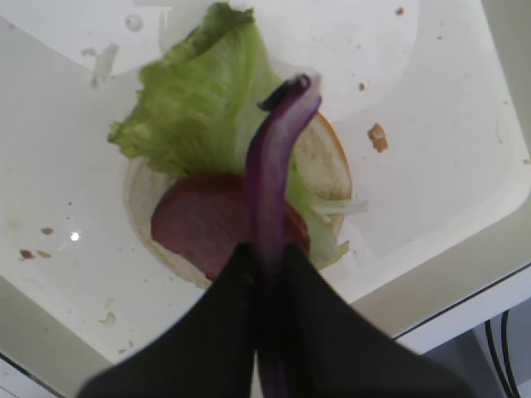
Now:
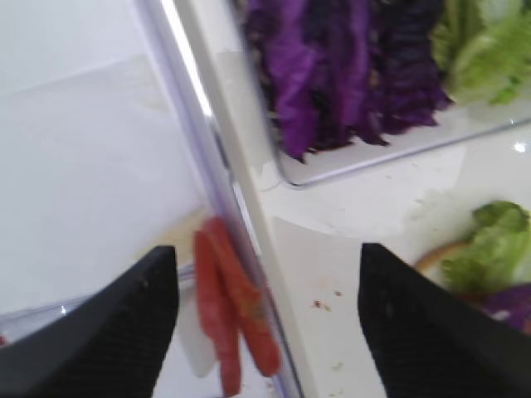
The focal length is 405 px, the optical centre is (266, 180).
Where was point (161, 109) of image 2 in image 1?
out of view
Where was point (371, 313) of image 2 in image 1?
on the gripper
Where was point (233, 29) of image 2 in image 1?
out of view
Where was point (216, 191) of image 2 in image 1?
out of view
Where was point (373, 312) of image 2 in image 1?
on the gripper
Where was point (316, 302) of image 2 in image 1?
[26, 252]
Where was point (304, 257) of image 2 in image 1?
out of view
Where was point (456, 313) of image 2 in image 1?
on the gripper
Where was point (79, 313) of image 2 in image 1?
on the gripper
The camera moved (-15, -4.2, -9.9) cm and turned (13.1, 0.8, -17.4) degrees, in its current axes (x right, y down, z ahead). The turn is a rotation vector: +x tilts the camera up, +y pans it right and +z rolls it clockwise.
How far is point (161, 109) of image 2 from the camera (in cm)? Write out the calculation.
In image 1: out of view, so can't triangulate
Depth ≈ 23.3 cm
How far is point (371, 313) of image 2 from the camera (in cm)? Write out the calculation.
In image 1: it moves with the camera, so can't triangulate
Depth ≈ 10.9 cm
